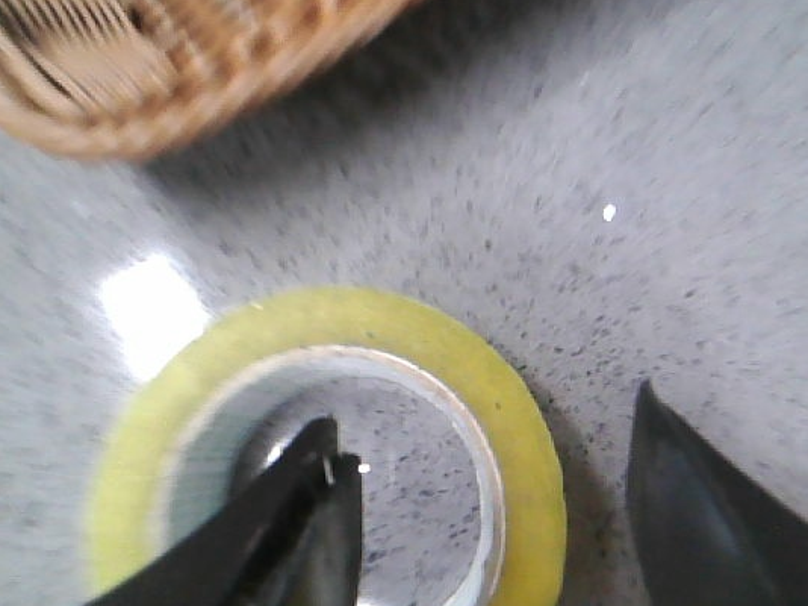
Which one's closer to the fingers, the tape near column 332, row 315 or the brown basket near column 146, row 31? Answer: tape
